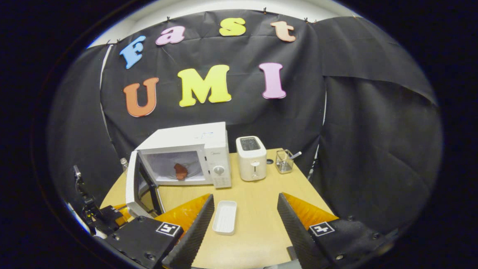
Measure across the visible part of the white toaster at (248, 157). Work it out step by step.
True size ≈ 12.0 cm
Endpoints: (238, 159), (266, 156)
Size in the image = √((266 - 238)² + (159 - 156)²) = 28 px
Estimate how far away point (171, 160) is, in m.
0.681
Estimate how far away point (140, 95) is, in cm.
67.1
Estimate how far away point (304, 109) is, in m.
0.900
